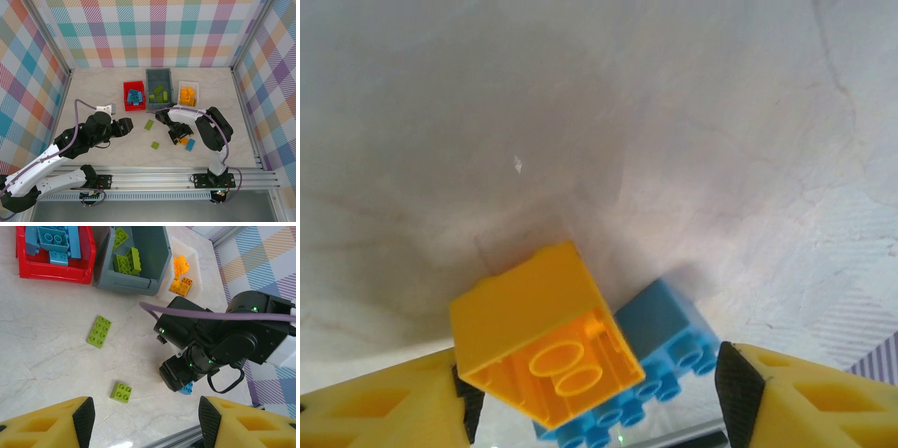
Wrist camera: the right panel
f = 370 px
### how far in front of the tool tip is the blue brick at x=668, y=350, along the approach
1.6 cm

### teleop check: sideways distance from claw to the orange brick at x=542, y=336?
left 1.2 cm

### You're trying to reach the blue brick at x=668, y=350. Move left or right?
right

